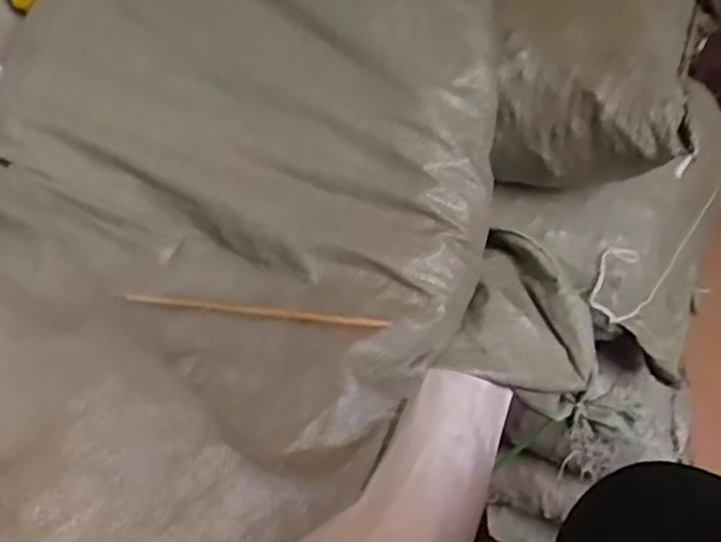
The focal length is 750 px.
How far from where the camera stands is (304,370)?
0.542 metres

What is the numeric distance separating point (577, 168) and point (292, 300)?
0.990 feet

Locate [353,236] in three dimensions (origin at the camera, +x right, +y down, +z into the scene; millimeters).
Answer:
(-5, -28, 613)

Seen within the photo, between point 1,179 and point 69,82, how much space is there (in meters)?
0.105

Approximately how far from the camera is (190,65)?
66.8cm

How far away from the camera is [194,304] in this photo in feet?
1.952

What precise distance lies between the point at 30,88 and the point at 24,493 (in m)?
0.401

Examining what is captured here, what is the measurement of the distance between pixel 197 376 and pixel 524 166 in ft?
1.217

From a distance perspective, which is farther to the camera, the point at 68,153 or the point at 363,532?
the point at 68,153

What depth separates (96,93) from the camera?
672mm

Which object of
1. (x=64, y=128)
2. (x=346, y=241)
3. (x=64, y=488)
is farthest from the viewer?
(x=64, y=128)

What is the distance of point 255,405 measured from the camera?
0.529 meters

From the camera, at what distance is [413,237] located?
2.010ft

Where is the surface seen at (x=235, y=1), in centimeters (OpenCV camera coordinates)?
(-11.2, -24.1, 67.3)

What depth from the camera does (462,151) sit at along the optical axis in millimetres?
622

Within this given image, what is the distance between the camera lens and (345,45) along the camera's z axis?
64.6 cm

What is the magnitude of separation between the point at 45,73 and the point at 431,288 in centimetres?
39.8

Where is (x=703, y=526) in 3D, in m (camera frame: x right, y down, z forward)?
(0.220, 0.164, 0.481)

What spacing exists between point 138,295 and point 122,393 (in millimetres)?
169

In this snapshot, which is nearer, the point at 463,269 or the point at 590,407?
the point at 463,269

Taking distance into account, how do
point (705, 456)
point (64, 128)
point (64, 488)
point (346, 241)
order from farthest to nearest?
point (705, 456) > point (64, 128) > point (346, 241) > point (64, 488)

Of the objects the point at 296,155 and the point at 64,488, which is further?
the point at 296,155

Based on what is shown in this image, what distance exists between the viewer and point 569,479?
0.960m
